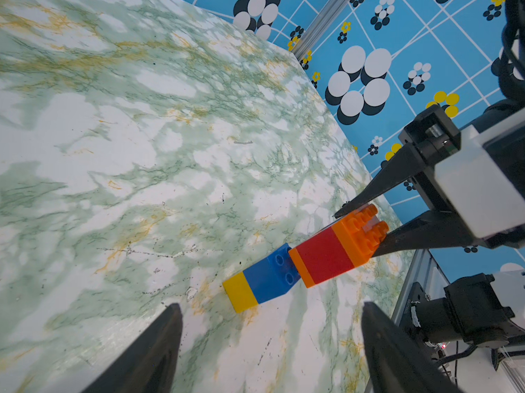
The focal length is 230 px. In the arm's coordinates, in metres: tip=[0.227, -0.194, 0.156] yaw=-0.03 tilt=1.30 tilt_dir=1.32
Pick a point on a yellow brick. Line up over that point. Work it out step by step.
Yellow brick: at (241, 296)
Spot straight below the gripper: (150, 362)
Error right in the picture ≈ 0.063 m
Error up in the picture ≈ 0.052 m
Picture right, in the arm's axes = (cos(yaw), sin(yaw)) = (cos(-0.03), sin(-0.03)) = (1.000, -0.030)
Picture up, in the arm's axes = (-sin(yaw), cos(yaw)) = (0.030, 1.000)
Move = error right × picture right + error up × picture up = 0.063 × (1.000, -0.030) + 0.052 × (0.030, 1.000) = (0.065, 0.050) m
Target = tip + move = (0.227, -0.194) + (0.065, 0.050) = (0.292, -0.144) m
Distance to move = √(0.065² + 0.050²) = 0.082 m
Lined up before moving (within 0.02 m)? 0.082 ≥ 0.02, so no
